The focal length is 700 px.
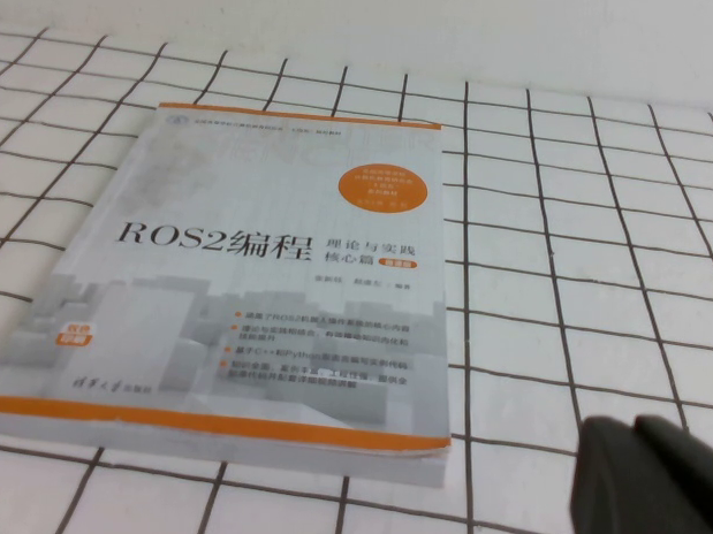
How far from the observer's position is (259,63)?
1.819ft

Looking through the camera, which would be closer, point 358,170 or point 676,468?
point 676,468

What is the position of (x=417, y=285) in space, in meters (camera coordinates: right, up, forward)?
(0.030, -0.009, 0.341)

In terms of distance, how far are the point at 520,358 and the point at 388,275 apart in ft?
0.245

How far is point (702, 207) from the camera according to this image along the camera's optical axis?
45.7 centimetres

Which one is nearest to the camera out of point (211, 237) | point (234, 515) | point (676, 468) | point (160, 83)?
point (676, 468)

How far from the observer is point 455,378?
322 mm

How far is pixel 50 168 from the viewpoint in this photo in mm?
419

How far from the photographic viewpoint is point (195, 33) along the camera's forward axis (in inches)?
22.10

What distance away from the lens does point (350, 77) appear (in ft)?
1.808

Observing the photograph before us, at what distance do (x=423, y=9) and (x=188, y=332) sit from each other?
0.340 metres

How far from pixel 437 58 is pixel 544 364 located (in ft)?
1.002

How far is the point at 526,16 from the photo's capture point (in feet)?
1.737

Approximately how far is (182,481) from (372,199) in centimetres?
19.0

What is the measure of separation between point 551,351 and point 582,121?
0.253 meters

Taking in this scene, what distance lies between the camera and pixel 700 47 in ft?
1.749

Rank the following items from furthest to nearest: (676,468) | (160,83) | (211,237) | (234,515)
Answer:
(160,83) > (211,237) > (234,515) > (676,468)

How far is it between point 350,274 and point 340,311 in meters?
0.027

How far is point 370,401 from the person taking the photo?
0.934 ft

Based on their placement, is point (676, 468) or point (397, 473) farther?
point (397, 473)

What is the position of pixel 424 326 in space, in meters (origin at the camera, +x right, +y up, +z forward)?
(0.031, -0.027, 0.319)

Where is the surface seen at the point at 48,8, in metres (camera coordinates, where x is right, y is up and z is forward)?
(-0.244, 0.205, 0.561)
